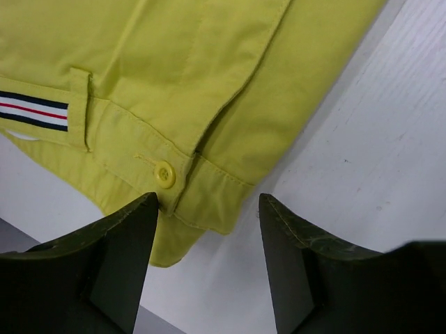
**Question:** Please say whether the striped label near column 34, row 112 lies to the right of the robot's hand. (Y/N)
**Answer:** N

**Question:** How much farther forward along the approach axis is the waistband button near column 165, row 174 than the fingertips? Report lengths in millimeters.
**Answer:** 10 mm

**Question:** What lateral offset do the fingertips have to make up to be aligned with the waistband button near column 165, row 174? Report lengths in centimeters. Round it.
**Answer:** 2 cm left

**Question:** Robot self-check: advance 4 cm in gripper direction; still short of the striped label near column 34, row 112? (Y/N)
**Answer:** Y

